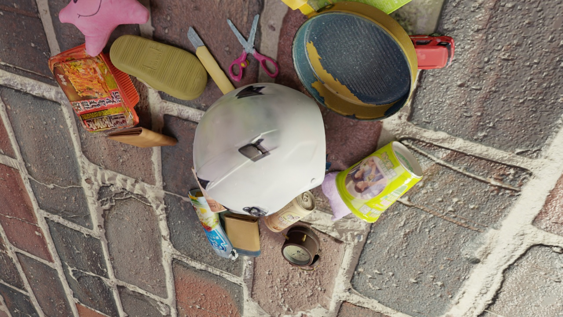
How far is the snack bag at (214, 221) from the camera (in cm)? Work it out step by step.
Edges: (194, 188), (229, 259)
Actual size ~ 19.1 cm
Apparent size = sqrt((229 - 194)**2 + (259 - 188)**2) = 79 px
Focal length ~ 400 px
Distance = focal length * actual size / apparent size = 400 * 19.1 / 79 = 96.7 cm
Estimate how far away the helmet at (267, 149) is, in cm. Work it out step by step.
Edges: (192, 149), (325, 149)
Actual size ~ 22.5 cm
Apparent size = 325 - 192 = 133 px
Distance = focal length * actual size / apparent size = 400 * 22.5 / 133 = 67.7 cm
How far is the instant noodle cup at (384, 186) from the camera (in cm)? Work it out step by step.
Edges: (346, 206), (408, 149)
Actual size ~ 14.9 cm
Apparent size = sqrt((408 - 346)**2 + (206 - 149)**2) = 84 px
Distance = focal length * actual size / apparent size = 400 * 14.9 / 84 = 71.0 cm
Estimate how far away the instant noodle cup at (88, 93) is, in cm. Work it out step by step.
Edges: (74, 47), (122, 129)
Actual size ~ 20.3 cm
Apparent size = sqrt((122 - 74)**2 + (129 - 47)**2) = 95 px
Distance = focal length * actual size / apparent size = 400 * 20.3 / 95 = 85.5 cm
